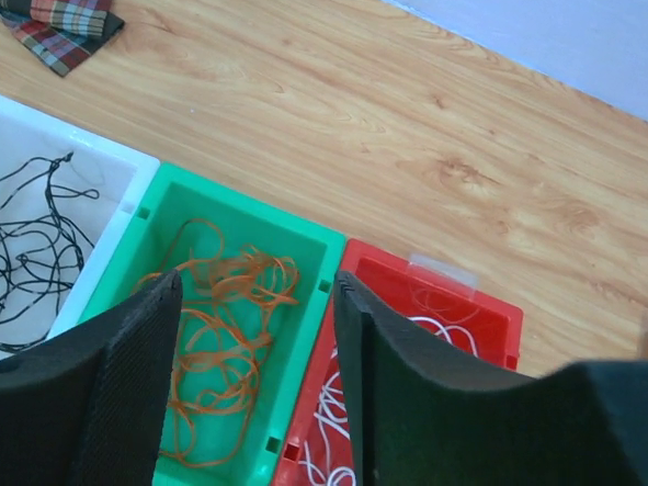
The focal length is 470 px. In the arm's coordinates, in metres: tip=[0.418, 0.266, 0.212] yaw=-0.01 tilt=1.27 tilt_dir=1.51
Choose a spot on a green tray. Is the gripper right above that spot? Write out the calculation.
Green tray: pixel (183, 198)
Going straight down, the gripper lands at: (221, 354)
Gap right in the picture ≈ -0.031 m
Gap up in the picture ≈ 0.084 m
Picture right, in the arm's axes = (cos(yaw), sin(yaw)) = (cos(-0.01), sin(-0.01)) = (1.000, -0.010)
Picture up, in the arm's axes = (-sin(yaw), cos(yaw)) = (0.010, 1.000)
Move = gap right · picture right + gap up · picture up = -0.031 · (1.000, -0.010) + 0.084 · (0.010, 1.000) = (-0.030, 0.084) m
New position = tip + move = (0.418, 0.266) + (-0.030, 0.084) = (0.388, 0.350) m
Length of the move = √((-0.030)² + 0.084²) = 0.089 m
Lined up (within 0.02 m)? 0.089 ≥ 0.02, so no
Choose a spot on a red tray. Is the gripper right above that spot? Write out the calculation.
Red tray: pixel (422, 294)
Going straight down, the gripper lands at: (221, 354)
Gap right in the picture ≈ 0.120 m
Gap up in the picture ≈ 0.032 m
Picture right, in the arm's axes = (cos(yaw), sin(yaw)) = (cos(-0.01), sin(-0.01)) = (1.000, -0.010)
Picture up, in the arm's axes = (-sin(yaw), cos(yaw)) = (0.010, 1.000)
Move = gap right · picture right + gap up · picture up = 0.120 · (1.000, -0.010) + 0.032 · (0.010, 1.000) = (0.120, 0.031) m
New position = tip + move = (0.418, 0.266) + (0.120, 0.031) = (0.538, 0.297) m
Length of the move = √(0.120² + 0.031²) = 0.124 m
Lined up (within 0.02 m)? 0.124 ≥ 0.02, so no
